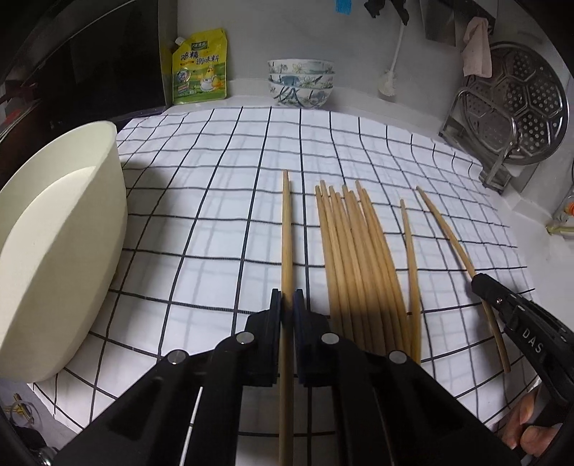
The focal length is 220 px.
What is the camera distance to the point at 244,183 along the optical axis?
0.21m

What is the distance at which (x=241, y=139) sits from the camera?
0.26 metres

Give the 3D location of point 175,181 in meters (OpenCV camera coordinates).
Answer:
(-0.117, -0.062, 0.204)

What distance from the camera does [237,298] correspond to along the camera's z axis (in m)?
0.14

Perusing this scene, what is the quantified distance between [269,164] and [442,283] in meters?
0.21

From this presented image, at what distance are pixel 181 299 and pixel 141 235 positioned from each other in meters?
0.07

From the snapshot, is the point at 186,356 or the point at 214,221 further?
the point at 214,221

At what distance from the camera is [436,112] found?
1.281ft

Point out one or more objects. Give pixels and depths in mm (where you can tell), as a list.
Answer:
- rack (516, 114)
- cream tub (64, 251)
- yellow seasoning pouch (199, 68): 331 mm
- white brush (389, 82): 351 mm
- white checked cloth (215, 186): 203 mm

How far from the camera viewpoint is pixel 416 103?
386 millimetres

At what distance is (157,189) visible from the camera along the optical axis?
7.72 inches

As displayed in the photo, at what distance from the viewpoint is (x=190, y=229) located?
169mm

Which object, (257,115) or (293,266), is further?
(257,115)

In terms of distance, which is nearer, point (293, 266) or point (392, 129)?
point (293, 266)

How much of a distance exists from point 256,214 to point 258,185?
1.57 inches

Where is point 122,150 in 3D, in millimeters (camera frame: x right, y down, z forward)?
(-246, -136, 241)

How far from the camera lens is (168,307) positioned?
5.02 inches

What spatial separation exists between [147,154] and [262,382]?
0.974 ft
